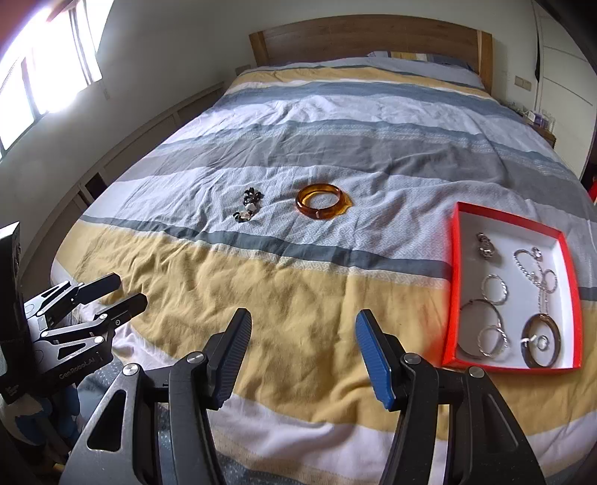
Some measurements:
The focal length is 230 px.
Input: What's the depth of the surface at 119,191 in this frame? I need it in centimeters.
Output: 58.1 cm.
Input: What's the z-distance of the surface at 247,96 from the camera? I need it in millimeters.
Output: 1044 mm.
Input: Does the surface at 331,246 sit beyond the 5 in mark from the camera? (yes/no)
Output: Yes.
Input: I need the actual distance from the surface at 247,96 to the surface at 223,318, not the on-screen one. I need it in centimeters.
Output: 126.9 cm.
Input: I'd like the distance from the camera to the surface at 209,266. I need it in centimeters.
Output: 30.3 cm.
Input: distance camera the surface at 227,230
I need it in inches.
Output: 13.5 in.
